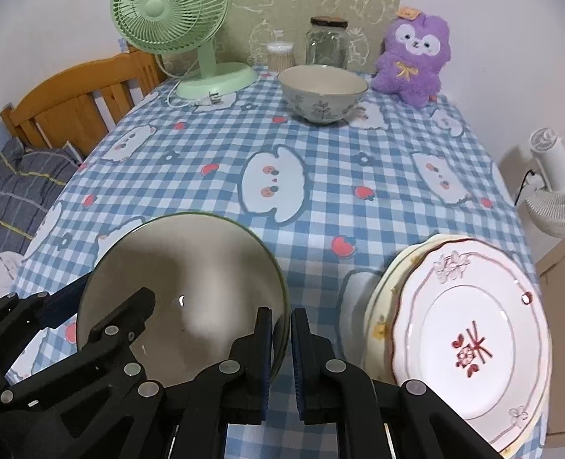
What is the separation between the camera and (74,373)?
0.202ft

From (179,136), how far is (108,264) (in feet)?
0.924

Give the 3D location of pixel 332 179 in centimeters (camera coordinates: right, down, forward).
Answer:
(5.8, -5.9, 29.4)

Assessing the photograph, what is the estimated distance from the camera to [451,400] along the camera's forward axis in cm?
12.9

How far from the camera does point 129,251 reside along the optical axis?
0.143m

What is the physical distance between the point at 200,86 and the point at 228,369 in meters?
0.501

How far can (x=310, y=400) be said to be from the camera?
0.063 m

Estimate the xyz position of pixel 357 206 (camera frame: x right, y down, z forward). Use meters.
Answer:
(0.081, -0.026, 0.270)

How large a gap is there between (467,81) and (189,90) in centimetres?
63.6

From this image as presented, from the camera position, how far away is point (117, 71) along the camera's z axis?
50.4cm

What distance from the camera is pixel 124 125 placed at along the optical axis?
40.2 cm

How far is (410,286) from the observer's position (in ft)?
0.518

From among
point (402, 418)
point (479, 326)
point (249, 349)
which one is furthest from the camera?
point (479, 326)

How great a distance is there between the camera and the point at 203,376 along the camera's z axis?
0.068m

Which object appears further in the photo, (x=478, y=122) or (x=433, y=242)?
(x=478, y=122)

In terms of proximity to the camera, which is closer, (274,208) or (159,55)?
(274,208)

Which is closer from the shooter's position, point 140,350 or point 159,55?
point 140,350

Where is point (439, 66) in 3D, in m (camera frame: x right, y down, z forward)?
(0.304, -0.326, 0.360)

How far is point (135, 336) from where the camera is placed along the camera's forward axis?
0.348 ft

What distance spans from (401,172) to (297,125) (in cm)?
16.4

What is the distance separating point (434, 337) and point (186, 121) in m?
0.441

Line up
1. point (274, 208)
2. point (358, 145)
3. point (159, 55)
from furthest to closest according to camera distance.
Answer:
point (159, 55)
point (358, 145)
point (274, 208)

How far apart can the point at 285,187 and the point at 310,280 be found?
0.114 m
